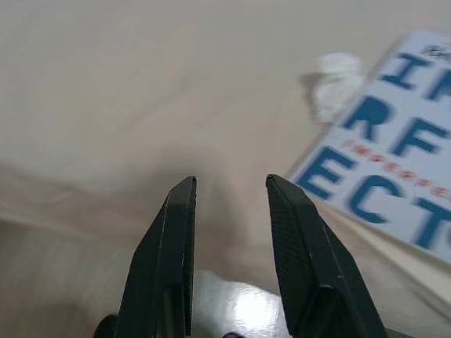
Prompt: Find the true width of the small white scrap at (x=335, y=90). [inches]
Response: 1.4 inches

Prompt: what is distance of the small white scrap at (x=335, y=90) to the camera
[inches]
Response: 10.1 inches

